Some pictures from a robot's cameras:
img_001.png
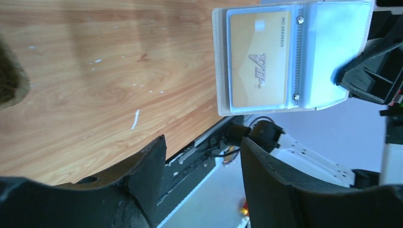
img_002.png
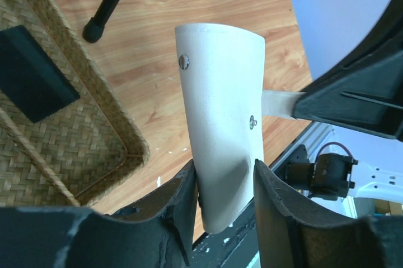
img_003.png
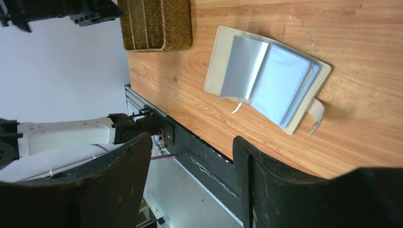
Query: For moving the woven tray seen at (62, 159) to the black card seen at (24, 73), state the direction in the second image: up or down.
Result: up
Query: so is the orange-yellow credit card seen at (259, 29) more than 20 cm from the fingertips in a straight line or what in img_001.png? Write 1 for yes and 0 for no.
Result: 0
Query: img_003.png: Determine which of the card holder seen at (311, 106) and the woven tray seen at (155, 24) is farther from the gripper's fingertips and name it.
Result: the woven tray
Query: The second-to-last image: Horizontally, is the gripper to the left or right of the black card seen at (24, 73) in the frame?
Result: right
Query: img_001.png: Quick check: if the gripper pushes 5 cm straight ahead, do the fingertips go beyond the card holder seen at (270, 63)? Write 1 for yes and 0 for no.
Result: 0
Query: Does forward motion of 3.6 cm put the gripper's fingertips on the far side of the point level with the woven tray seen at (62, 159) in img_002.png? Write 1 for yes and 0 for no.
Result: 0
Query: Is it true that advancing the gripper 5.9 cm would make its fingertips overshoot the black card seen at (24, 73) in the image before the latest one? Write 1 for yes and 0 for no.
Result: 0
